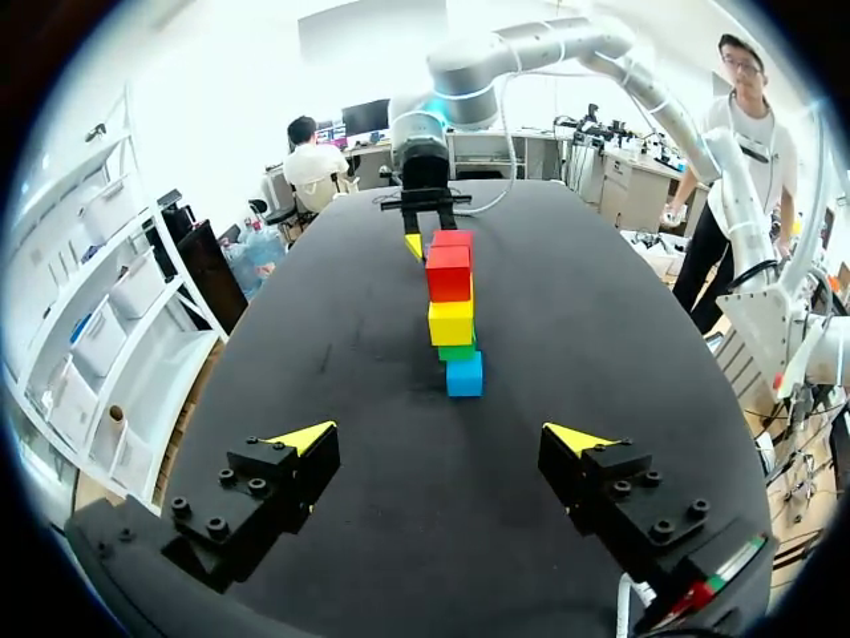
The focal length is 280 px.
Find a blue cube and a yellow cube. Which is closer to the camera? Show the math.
Blue cube: pixel (465, 375), depth ≈ 22.9 cm
Yellow cube: pixel (449, 319), depth ≈ 19.6 cm
Compare the depths: 19.6 < 22.9
Answer: yellow cube
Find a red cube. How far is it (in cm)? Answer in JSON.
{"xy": [446, 266], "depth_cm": 18.9}
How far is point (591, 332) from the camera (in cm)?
29.0
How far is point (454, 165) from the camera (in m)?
2.37
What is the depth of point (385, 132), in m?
2.26
